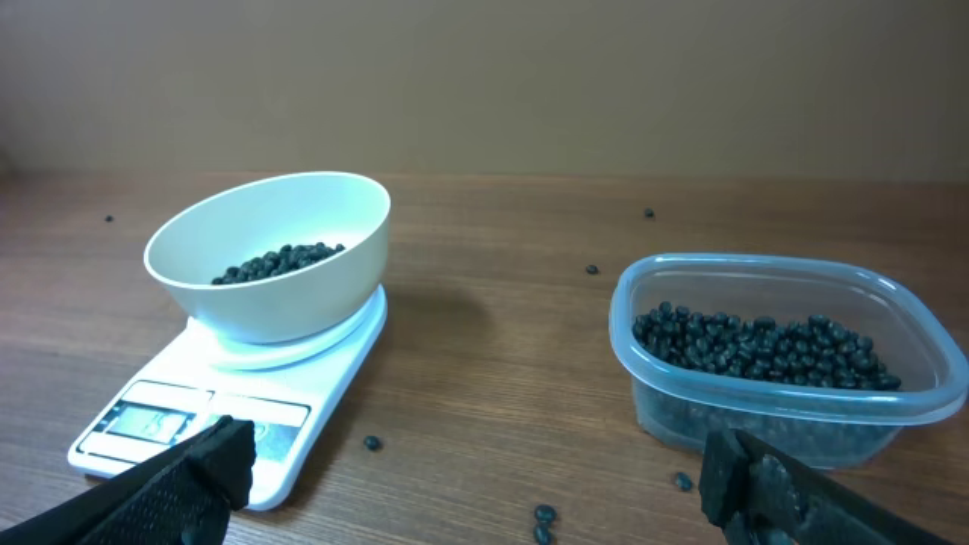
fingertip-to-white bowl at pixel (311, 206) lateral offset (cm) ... left by 14.6
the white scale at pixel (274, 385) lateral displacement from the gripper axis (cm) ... left by 13.6
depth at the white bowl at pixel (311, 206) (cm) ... 41.9
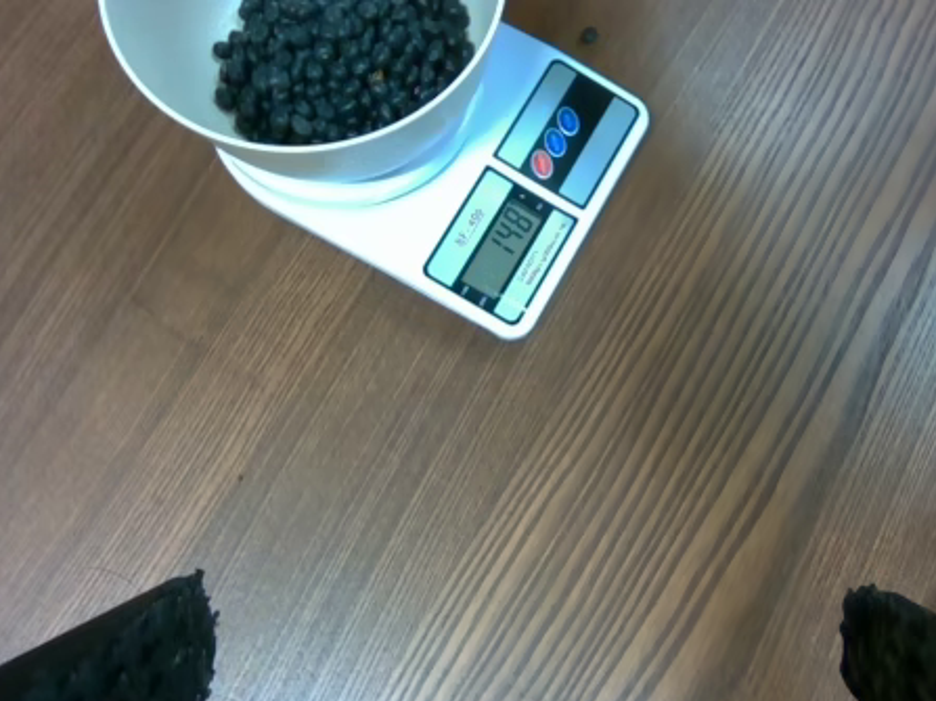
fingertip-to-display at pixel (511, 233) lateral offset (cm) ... left by 1.7
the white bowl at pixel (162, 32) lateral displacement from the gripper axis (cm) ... left by 16.8
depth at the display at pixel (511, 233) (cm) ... 35.1
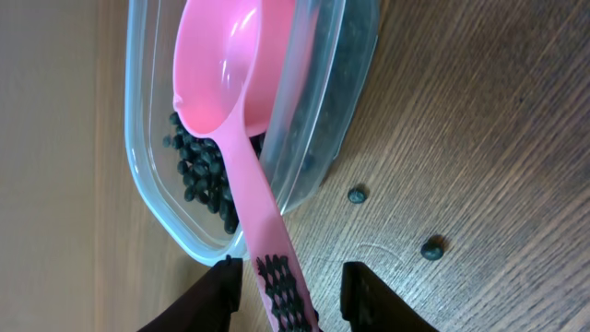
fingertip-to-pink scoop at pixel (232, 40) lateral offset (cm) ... left by 3.1
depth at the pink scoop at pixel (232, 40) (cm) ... 15.2
